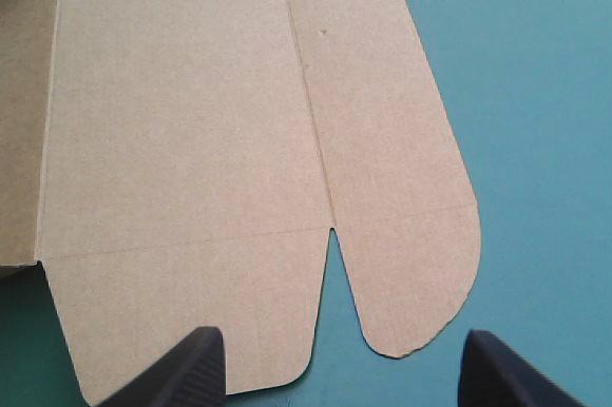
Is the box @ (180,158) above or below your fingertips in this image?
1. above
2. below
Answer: 1.
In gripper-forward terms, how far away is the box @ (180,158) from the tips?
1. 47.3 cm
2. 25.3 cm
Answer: 2.
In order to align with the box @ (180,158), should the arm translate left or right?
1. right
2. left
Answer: 2.
